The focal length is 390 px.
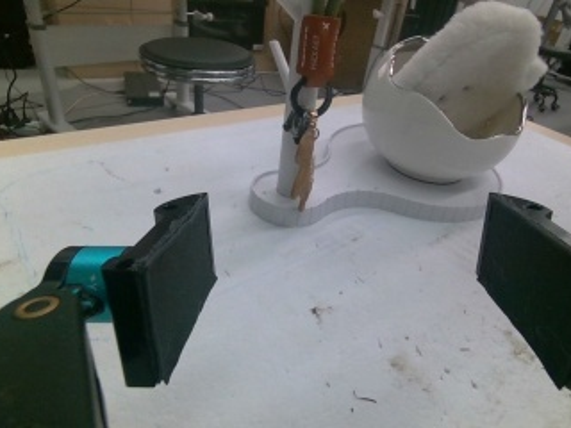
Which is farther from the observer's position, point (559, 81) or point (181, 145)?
point (559, 81)

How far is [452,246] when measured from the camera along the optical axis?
11.08 inches

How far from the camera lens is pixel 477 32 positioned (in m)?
0.253

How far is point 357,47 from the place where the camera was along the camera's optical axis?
8.219 ft

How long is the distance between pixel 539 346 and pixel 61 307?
0.093 meters

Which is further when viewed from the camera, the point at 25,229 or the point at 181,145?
the point at 181,145

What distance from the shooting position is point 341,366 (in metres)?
0.191

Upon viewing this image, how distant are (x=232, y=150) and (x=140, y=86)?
2.052 m

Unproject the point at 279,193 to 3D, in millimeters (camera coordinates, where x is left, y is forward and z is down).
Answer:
(4, 291, -15)

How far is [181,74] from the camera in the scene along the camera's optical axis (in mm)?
1029

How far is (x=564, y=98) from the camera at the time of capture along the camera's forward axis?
3402 millimetres

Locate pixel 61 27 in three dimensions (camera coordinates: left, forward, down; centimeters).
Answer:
(85.7, 154.1, -71.7)

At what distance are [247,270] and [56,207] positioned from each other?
0.140 meters

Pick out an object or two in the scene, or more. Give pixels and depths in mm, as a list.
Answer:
- white fluffy cloth [479, 54]: 265 mm
- wooden tag [304, 152]: 266 mm

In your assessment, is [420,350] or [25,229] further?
[25,229]

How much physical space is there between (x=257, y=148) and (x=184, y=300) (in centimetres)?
30.4

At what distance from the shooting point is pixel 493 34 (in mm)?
254

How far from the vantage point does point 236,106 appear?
89.43 inches
